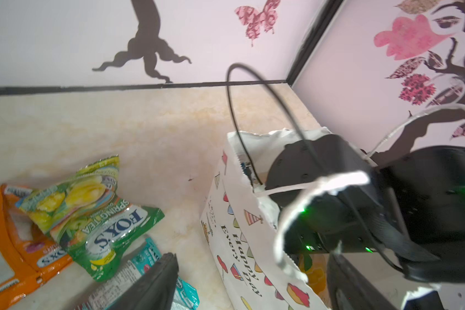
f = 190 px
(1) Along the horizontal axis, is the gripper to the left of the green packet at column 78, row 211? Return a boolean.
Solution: false
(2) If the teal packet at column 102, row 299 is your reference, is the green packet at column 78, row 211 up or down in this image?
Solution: up
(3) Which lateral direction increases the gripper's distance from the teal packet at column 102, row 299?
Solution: right
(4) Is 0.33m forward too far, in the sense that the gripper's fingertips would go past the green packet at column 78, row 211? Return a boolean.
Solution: true
